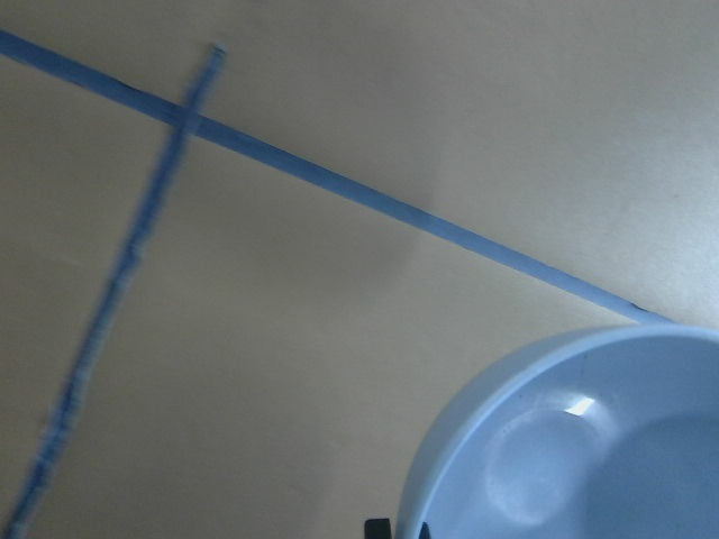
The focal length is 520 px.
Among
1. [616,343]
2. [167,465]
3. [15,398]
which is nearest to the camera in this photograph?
[616,343]

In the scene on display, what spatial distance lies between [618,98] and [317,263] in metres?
0.212

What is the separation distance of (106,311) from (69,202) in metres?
0.054

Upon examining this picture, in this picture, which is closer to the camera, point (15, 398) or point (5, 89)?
point (5, 89)

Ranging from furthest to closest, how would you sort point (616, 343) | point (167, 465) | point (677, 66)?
point (677, 66) → point (167, 465) → point (616, 343)

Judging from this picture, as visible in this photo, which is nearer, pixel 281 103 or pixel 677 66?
pixel 281 103

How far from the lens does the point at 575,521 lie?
7.94 inches

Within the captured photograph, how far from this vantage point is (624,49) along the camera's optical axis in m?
0.316

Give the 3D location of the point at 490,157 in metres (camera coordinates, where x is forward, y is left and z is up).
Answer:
(0.300, -0.075, 0.066)

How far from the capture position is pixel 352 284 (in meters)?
0.287

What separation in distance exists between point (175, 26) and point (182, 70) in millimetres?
19

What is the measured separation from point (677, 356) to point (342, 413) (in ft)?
0.573

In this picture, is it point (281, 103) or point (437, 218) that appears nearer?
point (281, 103)

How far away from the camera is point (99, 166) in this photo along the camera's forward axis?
0.241 m

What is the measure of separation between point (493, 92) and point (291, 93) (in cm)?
11.5

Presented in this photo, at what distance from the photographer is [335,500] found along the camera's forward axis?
0.305 metres

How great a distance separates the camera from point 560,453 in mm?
201

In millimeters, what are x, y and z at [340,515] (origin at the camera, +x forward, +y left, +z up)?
(308, 11, -144)

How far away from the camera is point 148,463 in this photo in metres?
0.269

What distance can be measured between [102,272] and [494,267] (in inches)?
8.38

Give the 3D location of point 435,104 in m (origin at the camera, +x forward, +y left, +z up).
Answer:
(0.285, -0.041, 0.091)

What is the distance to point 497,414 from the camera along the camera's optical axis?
196 mm

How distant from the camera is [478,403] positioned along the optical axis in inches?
6.67
